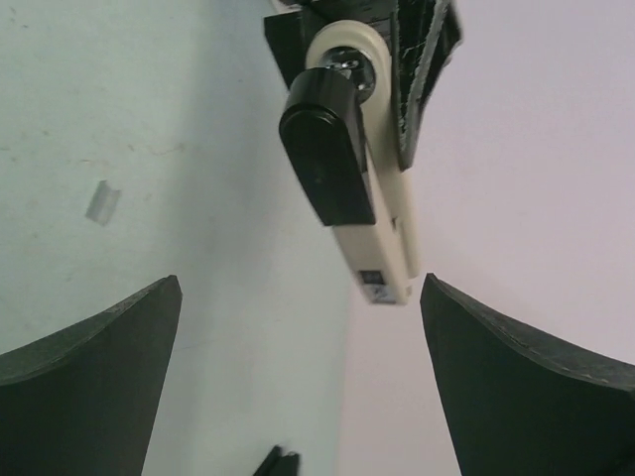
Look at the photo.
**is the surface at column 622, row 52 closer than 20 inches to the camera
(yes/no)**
no

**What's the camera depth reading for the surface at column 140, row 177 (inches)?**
approx. 12.1 inches

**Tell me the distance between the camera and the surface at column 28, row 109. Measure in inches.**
approx. 9.1 inches

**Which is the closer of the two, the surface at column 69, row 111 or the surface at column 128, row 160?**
the surface at column 69, row 111

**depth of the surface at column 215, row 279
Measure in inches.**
approx. 15.3 inches

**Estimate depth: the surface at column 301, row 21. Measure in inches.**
approx. 7.9 inches

